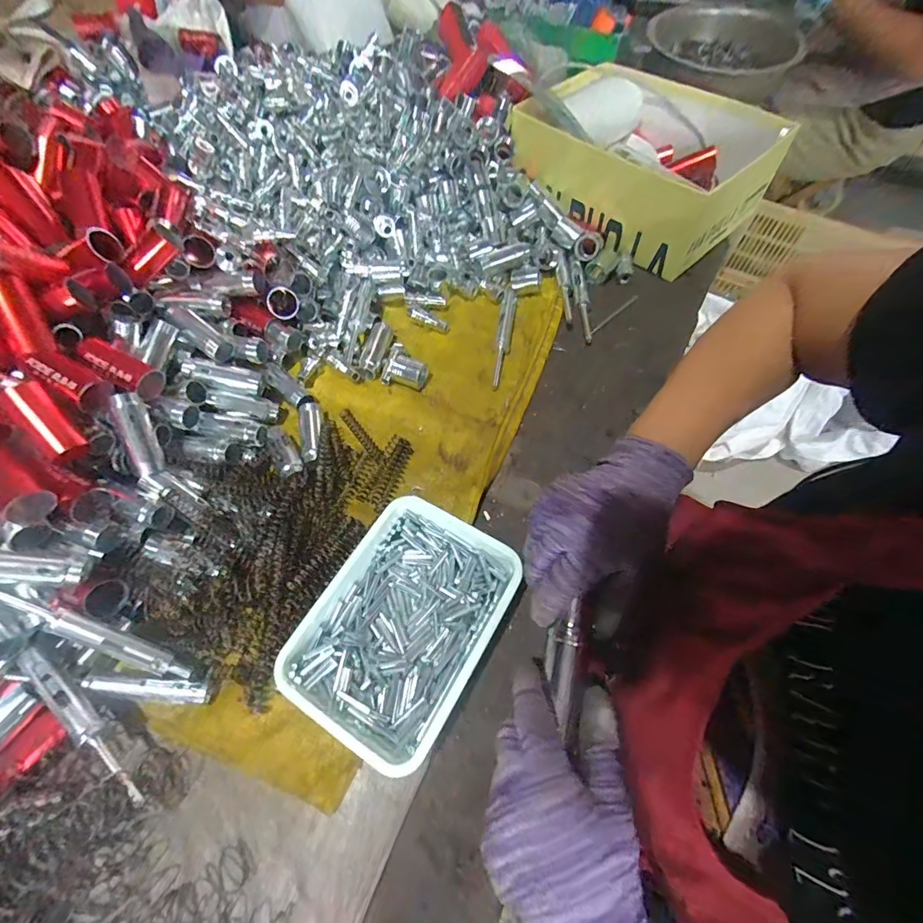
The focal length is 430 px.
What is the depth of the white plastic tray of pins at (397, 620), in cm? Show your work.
Opposite edges: (455, 516), (331, 736)
Physical span ≈ 20.1 cm
Span in pixels = √((455 − 331)² + (736 − 516)²) = 253 px
Depth = focal length × physical span ÷ span in pixels = 430 × 20.1 ÷ 253 = 34.2 cm
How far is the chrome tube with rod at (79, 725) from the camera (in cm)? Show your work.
Opposite edges: (21, 650), (143, 801)
Physical span ≈ 13.7 cm
Span in pixels = √((143 − 21)² + (801 − 650)²) = 194 px
Depth = focal length × physical span ÷ span in pixels = 430 × 13.7 ÷ 194 = 30.4 cm
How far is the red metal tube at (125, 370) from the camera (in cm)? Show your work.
Opposite edges: (78, 344), (161, 394)
Physical span ≈ 8.6 cm
Span in pixels = √((161 − 78)² + (394 − 344)²) = 97 px
Depth = focal length × physical span ÷ span in pixels = 430 × 8.6 ÷ 97 = 38.1 cm
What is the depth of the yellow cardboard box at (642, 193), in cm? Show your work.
Opposite edges: (512, 108), (748, 218)
Physical span ≈ 34.6 cm
Span in pixels = √((748 − 512)² + (218 − 108)²) = 260 px
Depth = focal length × physical span ÷ span in pixels = 430 × 34.6 ÷ 260 = 57.2 cm
